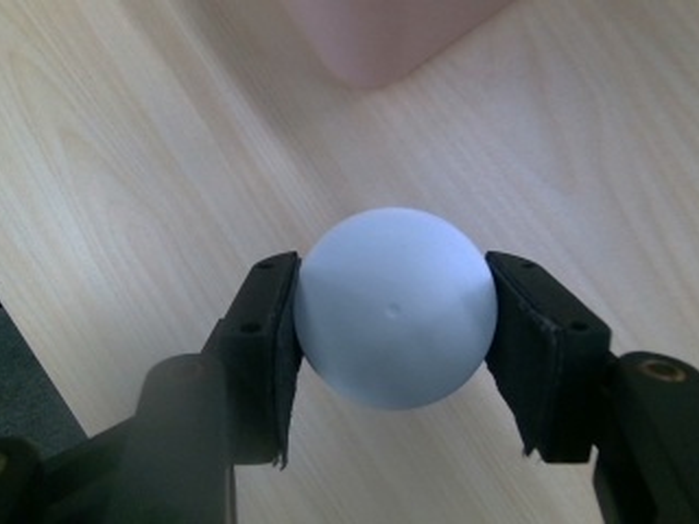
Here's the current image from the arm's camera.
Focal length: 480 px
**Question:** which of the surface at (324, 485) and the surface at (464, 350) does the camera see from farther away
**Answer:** The surface at (324, 485)

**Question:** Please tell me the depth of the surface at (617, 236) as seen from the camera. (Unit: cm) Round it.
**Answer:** 20cm

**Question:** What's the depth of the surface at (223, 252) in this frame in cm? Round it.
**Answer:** 21cm

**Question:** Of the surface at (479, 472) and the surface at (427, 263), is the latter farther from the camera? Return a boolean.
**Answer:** False

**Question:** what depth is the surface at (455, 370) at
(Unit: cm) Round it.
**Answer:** 8cm

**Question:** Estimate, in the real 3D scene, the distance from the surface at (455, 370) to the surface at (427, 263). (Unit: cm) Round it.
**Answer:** 2cm

